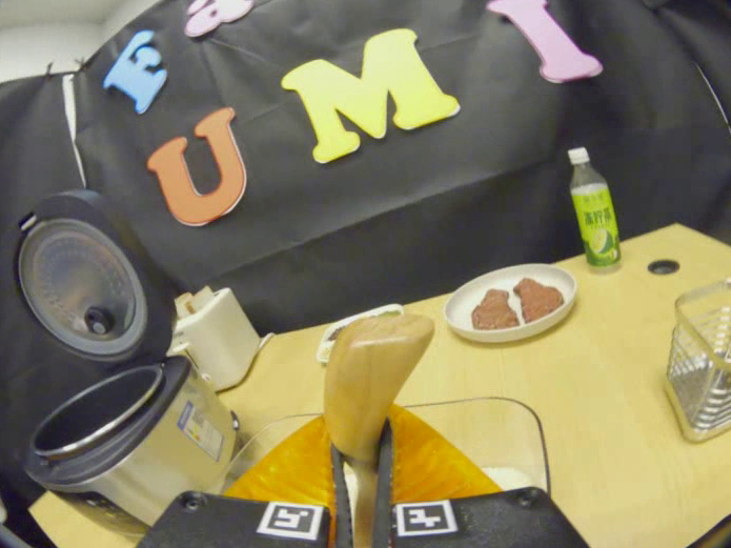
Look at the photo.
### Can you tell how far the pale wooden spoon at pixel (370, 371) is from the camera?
That's 0.100m.

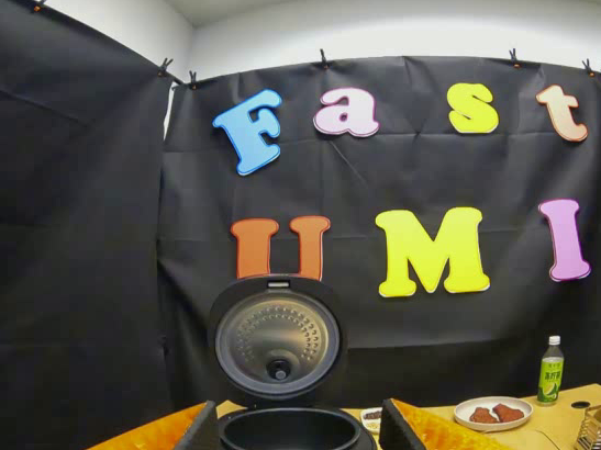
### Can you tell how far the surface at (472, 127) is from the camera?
That's 1.044m.

